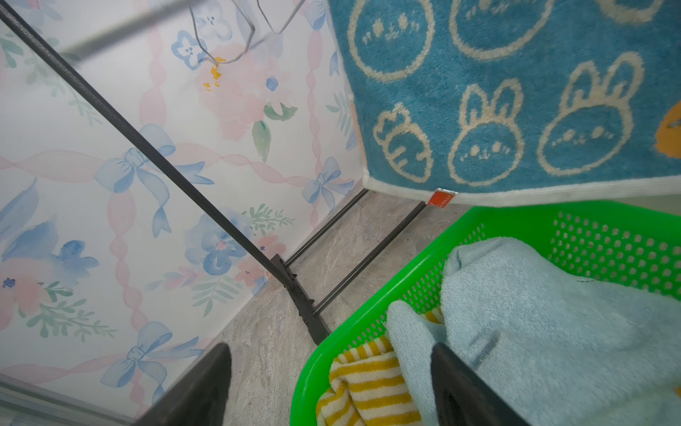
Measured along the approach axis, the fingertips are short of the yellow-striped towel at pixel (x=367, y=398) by 8 cm.
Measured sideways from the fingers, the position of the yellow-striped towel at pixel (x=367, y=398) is 3 cm right.
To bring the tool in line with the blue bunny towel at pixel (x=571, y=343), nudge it right.
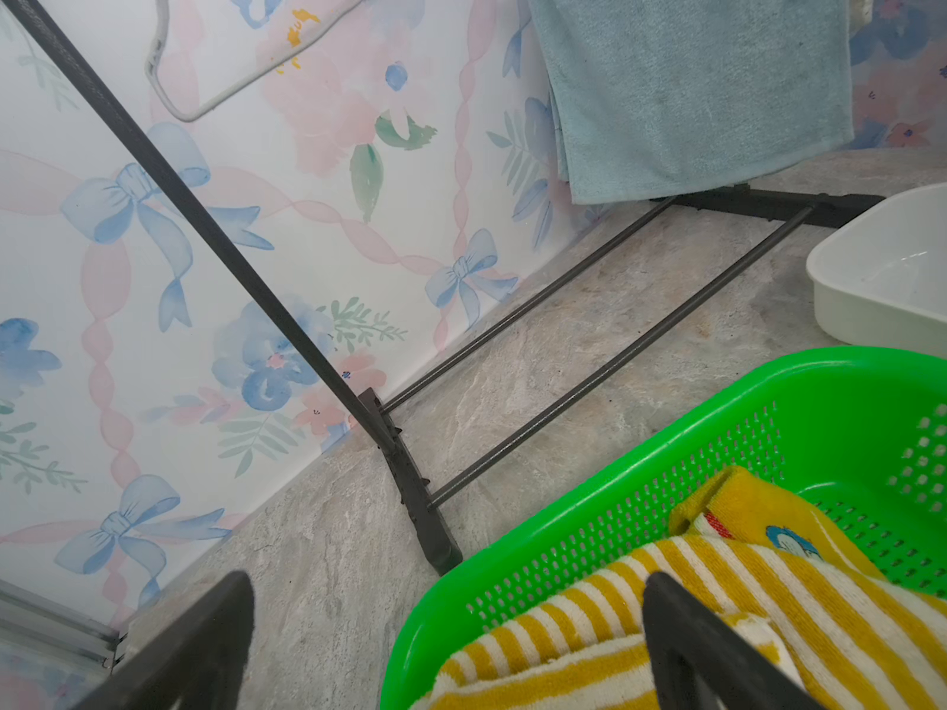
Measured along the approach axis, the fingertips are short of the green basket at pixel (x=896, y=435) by 14 cm.
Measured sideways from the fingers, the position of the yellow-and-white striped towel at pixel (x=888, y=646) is 18 cm right.
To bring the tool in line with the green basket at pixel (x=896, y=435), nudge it right.
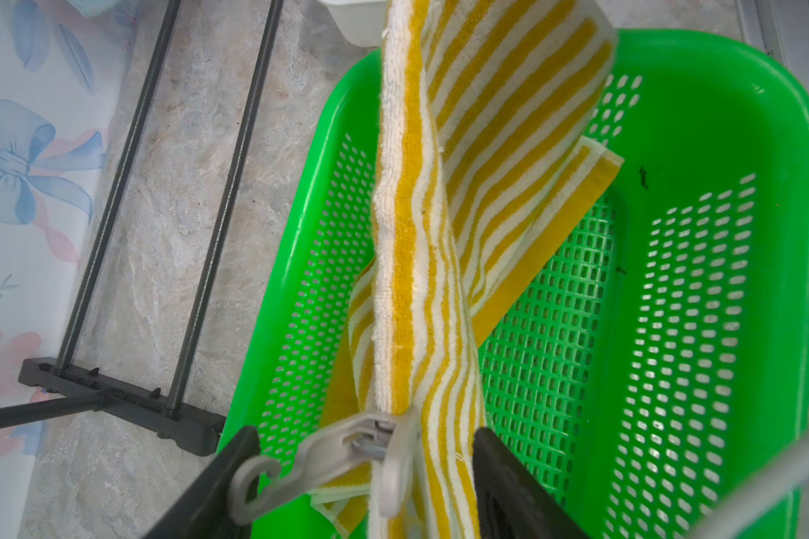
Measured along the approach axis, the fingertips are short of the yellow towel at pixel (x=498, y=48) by 11 cm.
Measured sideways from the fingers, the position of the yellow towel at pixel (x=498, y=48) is 6 cm right.
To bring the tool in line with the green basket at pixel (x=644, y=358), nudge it right.
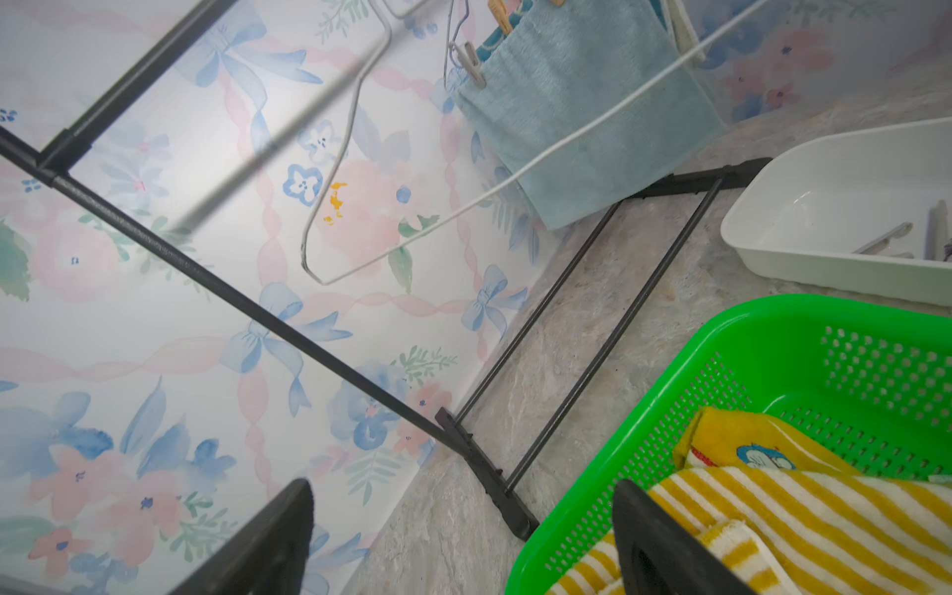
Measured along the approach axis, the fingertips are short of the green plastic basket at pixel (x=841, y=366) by 16 cm.
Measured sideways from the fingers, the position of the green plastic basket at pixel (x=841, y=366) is 30 cm right.
